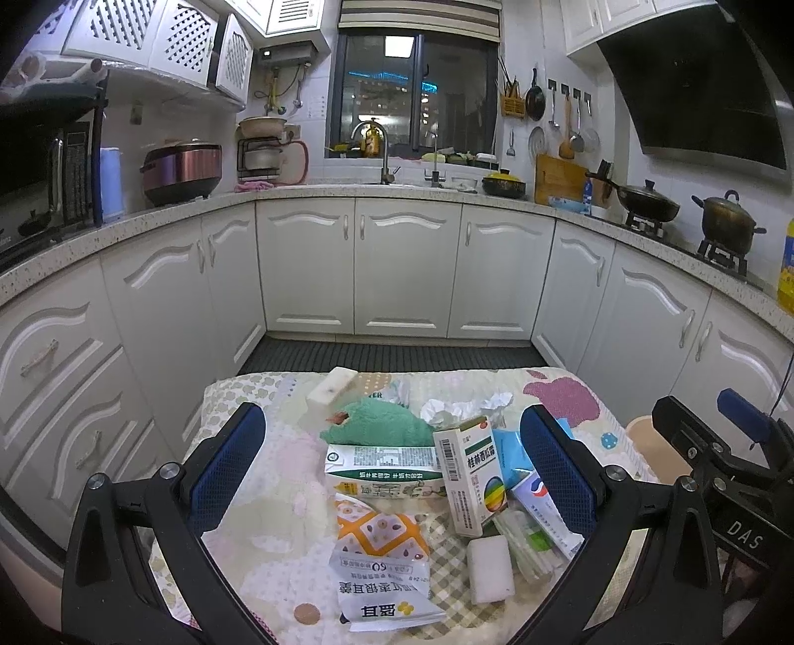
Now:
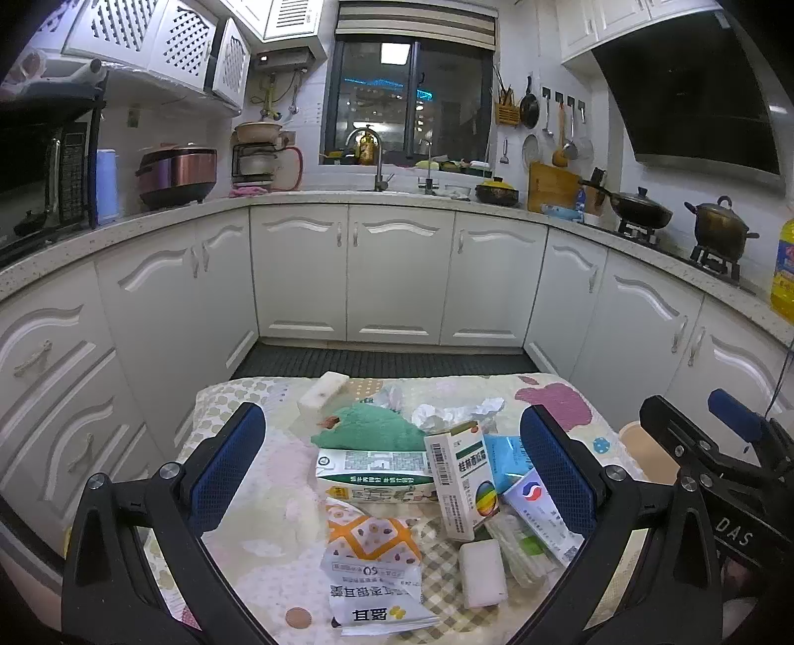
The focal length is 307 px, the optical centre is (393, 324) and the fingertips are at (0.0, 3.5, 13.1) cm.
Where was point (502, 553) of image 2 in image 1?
[509, 549]
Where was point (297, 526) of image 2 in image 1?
[305, 521]
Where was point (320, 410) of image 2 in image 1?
[329, 405]
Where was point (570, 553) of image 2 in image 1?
[574, 550]
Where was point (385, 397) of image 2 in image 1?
[394, 391]
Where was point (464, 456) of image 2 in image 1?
[473, 452]
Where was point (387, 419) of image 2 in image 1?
[396, 414]
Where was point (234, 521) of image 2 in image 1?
[242, 517]
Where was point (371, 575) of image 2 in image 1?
[380, 571]
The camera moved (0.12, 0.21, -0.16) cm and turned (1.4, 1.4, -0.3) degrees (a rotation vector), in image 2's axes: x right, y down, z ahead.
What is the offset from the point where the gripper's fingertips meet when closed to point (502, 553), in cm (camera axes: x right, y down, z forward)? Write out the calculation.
In image 1: (509, 549)
Lens distortion: too large to triangulate
Depth: about 18.8 cm
Right of the camera: about 9.0 cm
Down from the camera: about 18.9 cm
Offset = (right, down, depth) - fingertips = (9.0, 18.9, 18.8) - (0.0, 3.5, 13.1) = (9.0, 15.4, 5.7) cm
Between the fingers? no
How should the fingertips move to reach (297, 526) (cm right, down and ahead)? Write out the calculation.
In image 1: (305, 521)
Lens distortion: too large to triangulate
Depth: about 23.4 cm
Right of the camera: about -9.1 cm
Down from the camera: about 19.2 cm
Offset = (right, down, depth) - fingertips = (-9.1, 19.2, 23.4) - (0.0, 3.5, 13.1) = (-9.1, 15.7, 10.3) cm
Between the fingers? no
